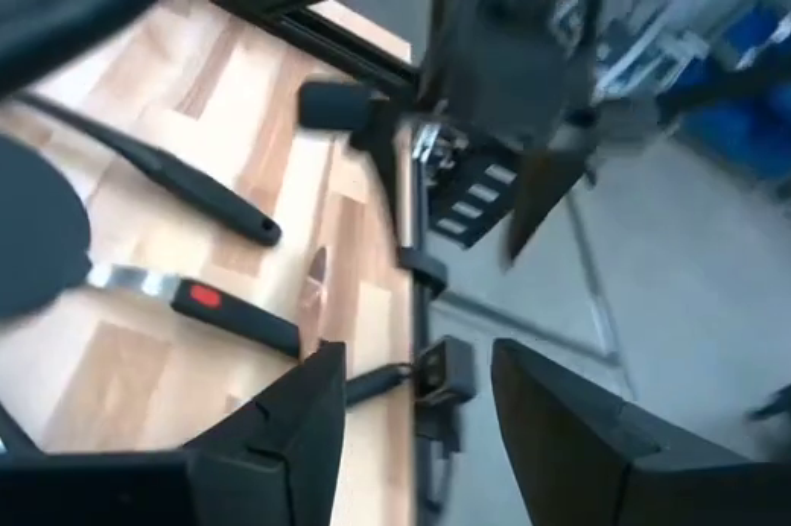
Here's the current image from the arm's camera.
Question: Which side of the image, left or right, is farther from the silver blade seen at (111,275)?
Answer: right

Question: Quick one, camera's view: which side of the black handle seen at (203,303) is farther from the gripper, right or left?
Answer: left

